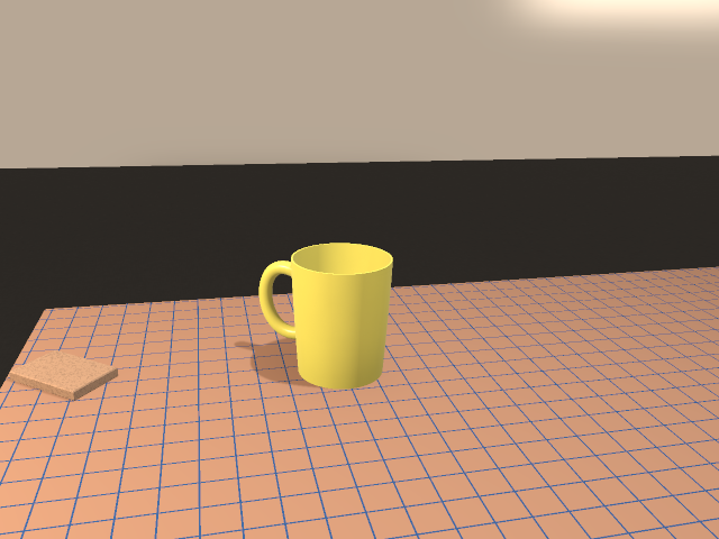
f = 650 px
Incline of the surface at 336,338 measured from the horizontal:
87 deg
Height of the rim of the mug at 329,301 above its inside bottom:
0.084 m
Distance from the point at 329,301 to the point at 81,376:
0.182 m
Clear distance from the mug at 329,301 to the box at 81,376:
0.111 m
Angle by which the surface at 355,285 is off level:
88 deg
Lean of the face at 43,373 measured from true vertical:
90 deg
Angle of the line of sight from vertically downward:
71 deg
